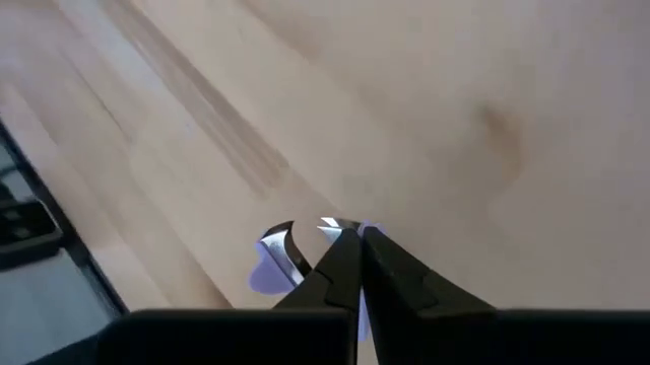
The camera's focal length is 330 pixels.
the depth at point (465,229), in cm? 13.1 cm
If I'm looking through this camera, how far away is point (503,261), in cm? 12.6 cm
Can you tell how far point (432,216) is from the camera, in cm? 13.7 cm
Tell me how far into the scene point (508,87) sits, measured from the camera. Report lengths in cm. 11.8 cm
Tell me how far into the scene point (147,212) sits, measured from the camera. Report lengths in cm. 22.6 cm
